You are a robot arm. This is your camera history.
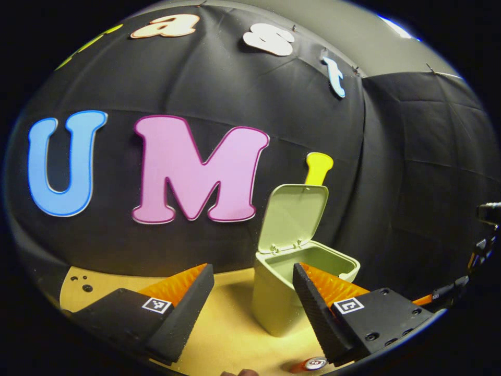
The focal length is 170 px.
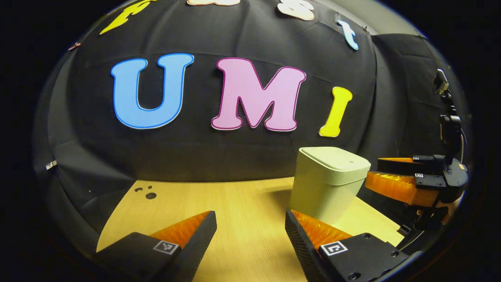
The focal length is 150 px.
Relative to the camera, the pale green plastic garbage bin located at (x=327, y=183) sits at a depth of 0.322 m.
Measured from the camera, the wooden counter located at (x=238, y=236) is 0.371 m away.
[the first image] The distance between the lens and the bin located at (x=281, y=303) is 0.250 m.
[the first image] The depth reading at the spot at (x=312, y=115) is 0.531 m.
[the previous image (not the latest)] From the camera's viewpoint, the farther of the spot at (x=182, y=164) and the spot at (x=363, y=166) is the spot at (x=363, y=166).
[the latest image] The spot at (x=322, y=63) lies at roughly 0.488 m from the camera.
